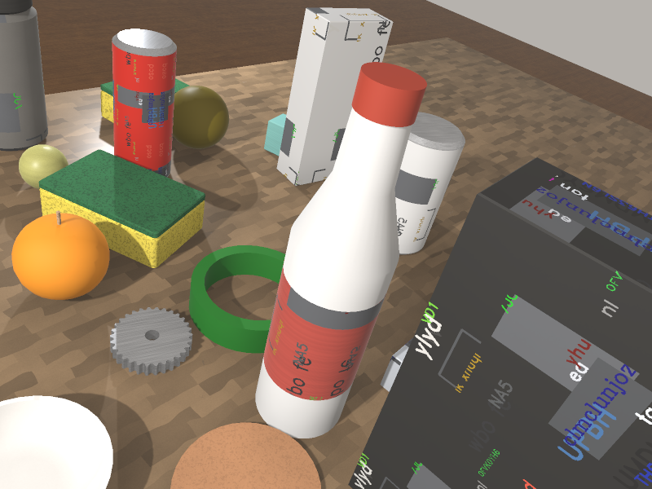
From where this photo was taken, how far away is the ball at [199, 117]? Reply in plain English.
Answer:
About 57.1 centimetres from the camera.
Compare the depth of the box at [327, 86] and the surface at [388, 320]. Which is farther? Reply in plain English.
Answer:
The more distant is the box at [327, 86].
Depth of the surface at [464, 319] from the viewer? Reply in plain English.
Answer:
23.8 centimetres from the camera.
For this image, is the camera closer to the surface at [87, 85] or not, when compared with the surface at [63, 372]?
Answer:
no
Given 80 centimetres, is the surface at [249, 356] nearer the camera than that?
Answer:
yes
